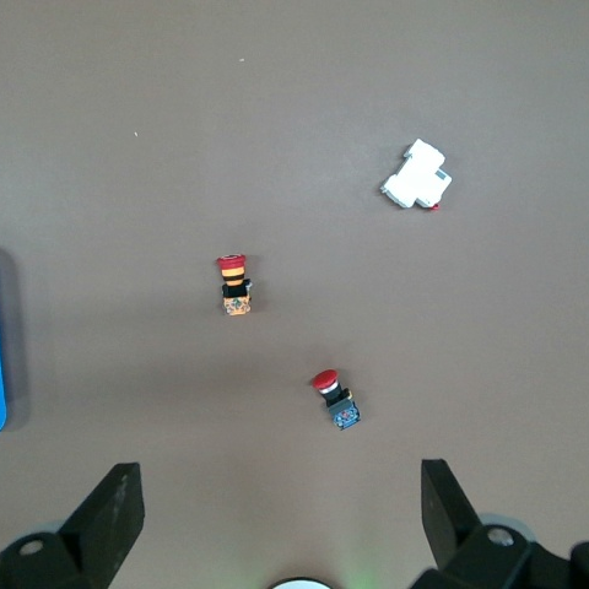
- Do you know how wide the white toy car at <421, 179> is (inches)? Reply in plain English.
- Maybe 2.5 inches.
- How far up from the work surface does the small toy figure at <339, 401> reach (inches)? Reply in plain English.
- I'd say 1.2 inches.
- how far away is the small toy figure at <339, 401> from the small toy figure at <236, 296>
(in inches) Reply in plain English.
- 7.9 inches
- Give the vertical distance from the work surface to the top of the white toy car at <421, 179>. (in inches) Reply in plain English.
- Its top is 1.3 inches up.
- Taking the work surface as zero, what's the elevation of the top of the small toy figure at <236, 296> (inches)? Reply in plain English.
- Its top is 1.2 inches up.
